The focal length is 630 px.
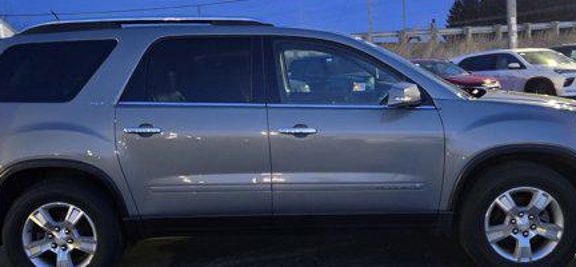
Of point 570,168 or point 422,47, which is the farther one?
point 422,47

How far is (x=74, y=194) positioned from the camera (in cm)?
425

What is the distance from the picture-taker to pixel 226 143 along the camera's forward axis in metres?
4.19

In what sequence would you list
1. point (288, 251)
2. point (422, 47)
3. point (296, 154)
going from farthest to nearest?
point (422, 47) → point (288, 251) → point (296, 154)

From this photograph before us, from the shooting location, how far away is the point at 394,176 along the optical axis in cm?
422

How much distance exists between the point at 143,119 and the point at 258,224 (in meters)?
1.06

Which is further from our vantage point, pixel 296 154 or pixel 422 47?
pixel 422 47

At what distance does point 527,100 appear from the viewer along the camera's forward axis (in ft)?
14.6

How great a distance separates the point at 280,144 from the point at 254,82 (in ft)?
1.62

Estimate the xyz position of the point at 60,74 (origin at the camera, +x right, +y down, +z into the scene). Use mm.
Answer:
(-1603, -418, 4415)

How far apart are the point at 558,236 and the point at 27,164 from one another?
363cm

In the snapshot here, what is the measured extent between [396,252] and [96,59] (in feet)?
8.91

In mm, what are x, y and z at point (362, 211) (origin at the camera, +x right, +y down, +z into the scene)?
(504, 531, 4267)

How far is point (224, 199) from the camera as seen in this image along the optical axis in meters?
4.23

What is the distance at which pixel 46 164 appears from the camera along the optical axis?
4.22m

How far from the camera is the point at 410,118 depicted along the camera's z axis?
4.23m

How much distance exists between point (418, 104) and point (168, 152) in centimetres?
171

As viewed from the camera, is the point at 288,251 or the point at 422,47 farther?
the point at 422,47

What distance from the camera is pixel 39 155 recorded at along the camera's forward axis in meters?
4.21

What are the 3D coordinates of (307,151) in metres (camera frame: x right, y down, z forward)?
(0.13, 0.12, 4.19)

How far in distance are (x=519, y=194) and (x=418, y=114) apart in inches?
35.4

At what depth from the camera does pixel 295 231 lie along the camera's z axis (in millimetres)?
4342

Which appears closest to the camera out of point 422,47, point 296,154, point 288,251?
point 296,154
